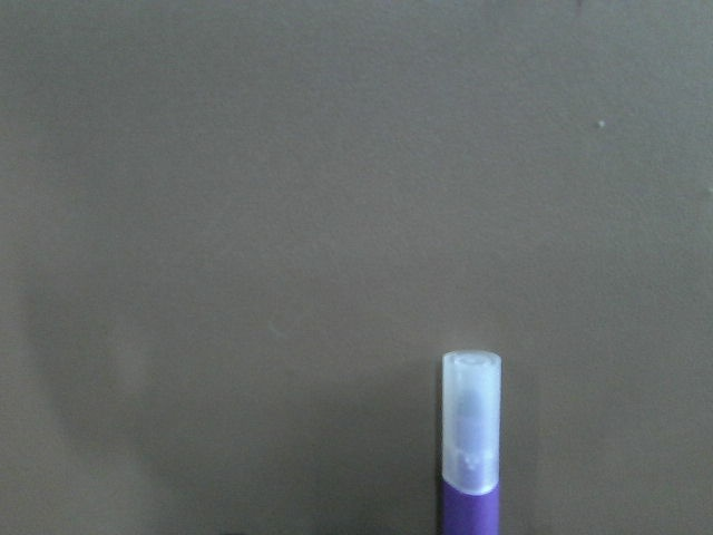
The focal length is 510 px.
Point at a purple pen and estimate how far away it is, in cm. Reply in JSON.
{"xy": [471, 372], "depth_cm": 13.8}
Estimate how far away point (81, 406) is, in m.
0.15
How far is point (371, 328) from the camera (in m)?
0.15
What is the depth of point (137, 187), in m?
0.14
